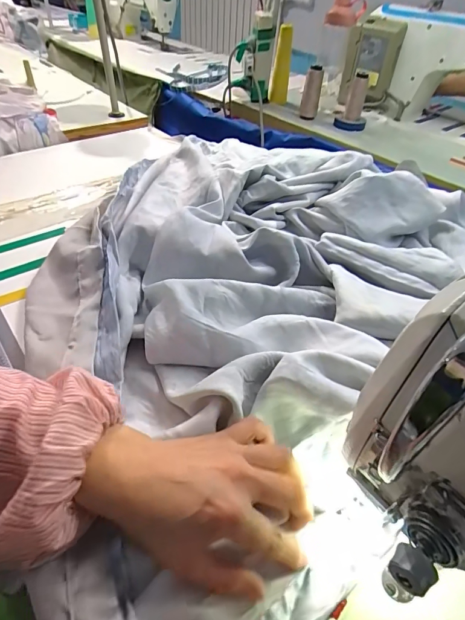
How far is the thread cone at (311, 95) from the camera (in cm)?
91.7
